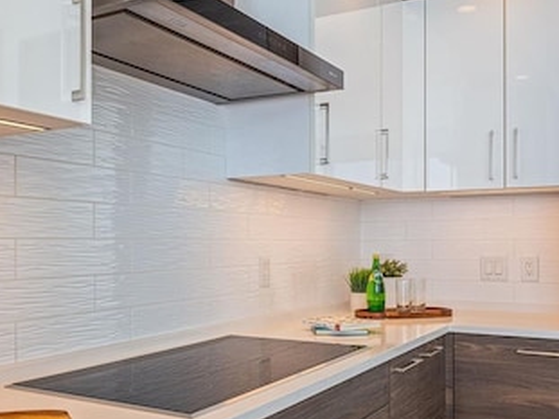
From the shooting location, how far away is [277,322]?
99.6 inches

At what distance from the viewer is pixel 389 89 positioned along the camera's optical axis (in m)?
2.72

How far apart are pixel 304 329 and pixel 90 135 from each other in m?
1.04

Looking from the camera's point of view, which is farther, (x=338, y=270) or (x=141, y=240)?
(x=338, y=270)

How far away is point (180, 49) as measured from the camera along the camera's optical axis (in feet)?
5.47

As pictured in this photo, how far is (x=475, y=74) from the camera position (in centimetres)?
283

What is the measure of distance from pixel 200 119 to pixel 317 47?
1.49ft

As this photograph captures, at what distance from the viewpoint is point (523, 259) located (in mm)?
3030

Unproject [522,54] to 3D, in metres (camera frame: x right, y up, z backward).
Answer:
(0.99, 0.63, -2.74)

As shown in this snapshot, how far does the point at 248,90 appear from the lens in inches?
84.9

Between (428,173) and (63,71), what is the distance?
6.49 feet

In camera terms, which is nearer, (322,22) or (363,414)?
(363,414)

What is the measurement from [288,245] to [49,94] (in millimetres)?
1637

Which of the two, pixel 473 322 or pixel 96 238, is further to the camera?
pixel 473 322

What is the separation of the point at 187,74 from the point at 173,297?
70 cm

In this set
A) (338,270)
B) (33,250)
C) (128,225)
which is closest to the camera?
(33,250)

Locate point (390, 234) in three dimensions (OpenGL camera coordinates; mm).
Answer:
(562, -131, -3327)

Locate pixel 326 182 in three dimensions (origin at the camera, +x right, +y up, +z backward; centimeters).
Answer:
(17, 10, -247)

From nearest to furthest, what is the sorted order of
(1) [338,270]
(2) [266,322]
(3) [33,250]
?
(3) [33,250]
(2) [266,322]
(1) [338,270]

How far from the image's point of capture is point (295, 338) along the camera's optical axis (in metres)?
2.13

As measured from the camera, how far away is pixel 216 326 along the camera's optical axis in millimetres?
2284

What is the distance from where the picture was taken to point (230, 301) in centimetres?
237

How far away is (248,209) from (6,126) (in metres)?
1.23
